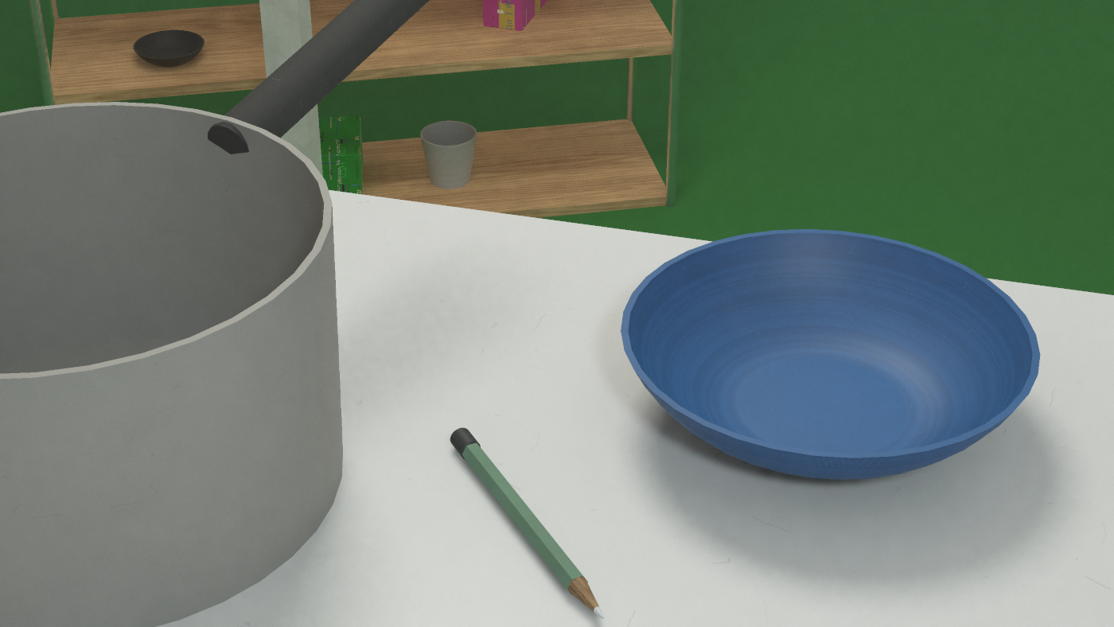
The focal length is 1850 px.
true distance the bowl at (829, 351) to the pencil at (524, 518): 0.177 m
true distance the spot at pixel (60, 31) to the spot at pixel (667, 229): 0.927 m
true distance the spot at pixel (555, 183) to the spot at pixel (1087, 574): 2.155 m
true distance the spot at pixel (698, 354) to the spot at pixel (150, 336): 0.240 m
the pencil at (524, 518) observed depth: 0.699 m
